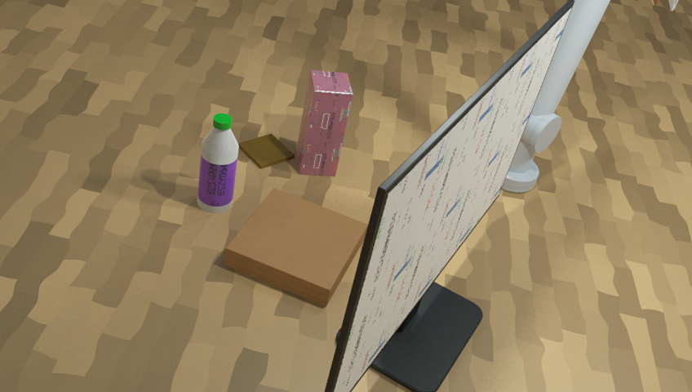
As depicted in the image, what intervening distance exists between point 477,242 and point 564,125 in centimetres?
53.5

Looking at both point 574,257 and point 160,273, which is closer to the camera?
point 160,273

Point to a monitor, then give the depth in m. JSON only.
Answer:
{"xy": [435, 229], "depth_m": 0.974}

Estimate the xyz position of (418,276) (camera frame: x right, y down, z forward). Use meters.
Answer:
(0.096, 0.107, 1.016)

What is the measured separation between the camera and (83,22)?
174.1 centimetres

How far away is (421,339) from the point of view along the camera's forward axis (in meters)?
1.162

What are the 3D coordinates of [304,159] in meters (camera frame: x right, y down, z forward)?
(-0.077, -0.068, 1.422)

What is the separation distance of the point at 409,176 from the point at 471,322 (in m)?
0.541

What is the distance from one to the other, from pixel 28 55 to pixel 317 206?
29.13 inches

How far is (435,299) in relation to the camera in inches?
48.62

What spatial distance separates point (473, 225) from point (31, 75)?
938mm

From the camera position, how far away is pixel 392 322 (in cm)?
100.7

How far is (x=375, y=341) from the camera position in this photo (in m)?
0.961

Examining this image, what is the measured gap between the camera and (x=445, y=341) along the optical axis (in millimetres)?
1167

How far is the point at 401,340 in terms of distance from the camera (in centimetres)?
115.3

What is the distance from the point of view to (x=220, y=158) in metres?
1.244

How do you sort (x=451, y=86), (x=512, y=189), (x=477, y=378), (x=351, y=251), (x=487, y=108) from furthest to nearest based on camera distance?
(x=451, y=86), (x=512, y=189), (x=351, y=251), (x=477, y=378), (x=487, y=108)

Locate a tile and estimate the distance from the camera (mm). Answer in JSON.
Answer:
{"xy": [266, 151], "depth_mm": 1468}

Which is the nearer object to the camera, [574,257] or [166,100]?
[574,257]
